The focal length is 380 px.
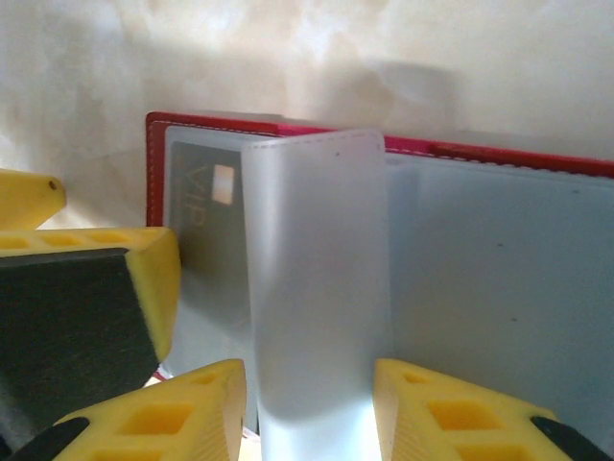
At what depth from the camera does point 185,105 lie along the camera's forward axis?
0.409ft

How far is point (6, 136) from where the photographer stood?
0.208m

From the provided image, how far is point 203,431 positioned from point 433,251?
59mm

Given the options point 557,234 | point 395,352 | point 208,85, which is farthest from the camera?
point 208,85

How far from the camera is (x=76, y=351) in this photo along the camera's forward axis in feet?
0.273

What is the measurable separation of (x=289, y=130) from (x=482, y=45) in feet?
0.164

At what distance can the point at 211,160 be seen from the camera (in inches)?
4.54

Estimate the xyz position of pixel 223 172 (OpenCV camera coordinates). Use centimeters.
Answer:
(-2.5, -1.9, 11.2)

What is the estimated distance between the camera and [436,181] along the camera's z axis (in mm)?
83

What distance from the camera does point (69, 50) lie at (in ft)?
0.512

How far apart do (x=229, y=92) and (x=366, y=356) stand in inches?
3.33

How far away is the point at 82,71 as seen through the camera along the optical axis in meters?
0.154

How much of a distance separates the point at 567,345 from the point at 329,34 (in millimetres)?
87

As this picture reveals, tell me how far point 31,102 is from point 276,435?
0.195 meters

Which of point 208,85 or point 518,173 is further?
point 208,85

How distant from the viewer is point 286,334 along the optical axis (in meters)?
0.088

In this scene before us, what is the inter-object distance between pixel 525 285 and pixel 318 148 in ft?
0.168

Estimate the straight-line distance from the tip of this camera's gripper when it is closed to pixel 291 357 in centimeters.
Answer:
0.9

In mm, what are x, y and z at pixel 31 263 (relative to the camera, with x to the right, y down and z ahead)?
(-54, 6, 73)

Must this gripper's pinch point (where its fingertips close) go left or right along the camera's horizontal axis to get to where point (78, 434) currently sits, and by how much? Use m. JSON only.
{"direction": "left", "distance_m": 0.038}

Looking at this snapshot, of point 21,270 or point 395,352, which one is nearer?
point 21,270

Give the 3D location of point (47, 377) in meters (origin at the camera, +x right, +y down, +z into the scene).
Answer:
(-0.055, 0.030, 0.079)

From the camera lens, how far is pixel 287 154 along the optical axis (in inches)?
3.15

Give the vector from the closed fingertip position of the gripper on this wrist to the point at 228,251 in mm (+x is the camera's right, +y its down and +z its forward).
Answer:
(-25, -30, 22)

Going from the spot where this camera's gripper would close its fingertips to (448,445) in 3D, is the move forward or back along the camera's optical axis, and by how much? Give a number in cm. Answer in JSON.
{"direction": "back", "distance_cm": 3.7}

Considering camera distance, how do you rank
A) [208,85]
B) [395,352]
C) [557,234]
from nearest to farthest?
[557,234] → [395,352] → [208,85]
